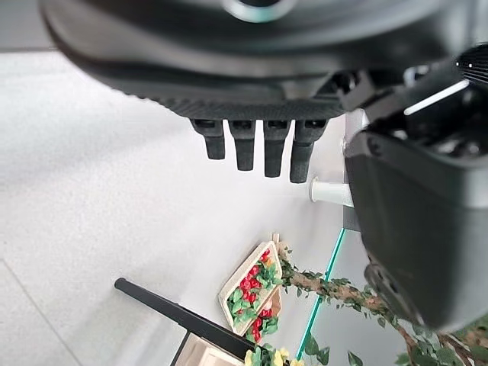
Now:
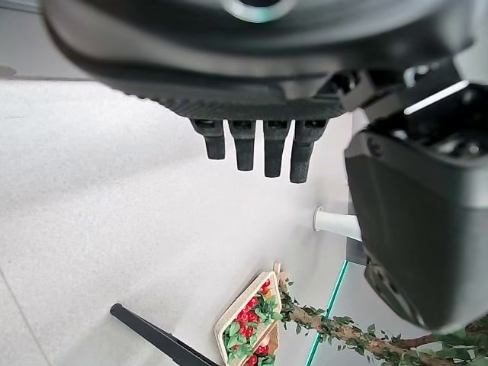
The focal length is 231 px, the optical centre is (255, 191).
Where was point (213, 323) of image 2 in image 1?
[217, 291]
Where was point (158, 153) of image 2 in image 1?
[144, 127]
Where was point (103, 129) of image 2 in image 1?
[83, 103]
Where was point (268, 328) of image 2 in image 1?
[270, 293]
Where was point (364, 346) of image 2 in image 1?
[361, 303]
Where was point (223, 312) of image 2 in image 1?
[226, 280]
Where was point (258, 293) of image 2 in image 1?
[258, 262]
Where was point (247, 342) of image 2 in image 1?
[251, 307]
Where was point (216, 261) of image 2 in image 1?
[216, 234]
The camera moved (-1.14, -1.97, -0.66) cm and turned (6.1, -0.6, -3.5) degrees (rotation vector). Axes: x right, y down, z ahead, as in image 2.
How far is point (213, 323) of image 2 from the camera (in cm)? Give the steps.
Same point in image 1: (217, 291)
Lens distortion: small
Without the rotation = (217, 291) rotated by (-6.1, 0.6, 3.5) degrees = (210, 319)
Shift in y = 319 - 323 = -4 px, too small to triangulate
Depth by eye ~ 111.1 cm
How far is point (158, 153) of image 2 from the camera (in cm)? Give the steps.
Same point in image 1: (144, 127)
Lens distortion: small
Without the rotation = (144, 127) rotated by (-6.1, 0.6, 3.5) degrees = (153, 147)
Shift in y = 147 - 153 = -6 px, too small to triangulate
Depth by eye ~ 78.8 cm
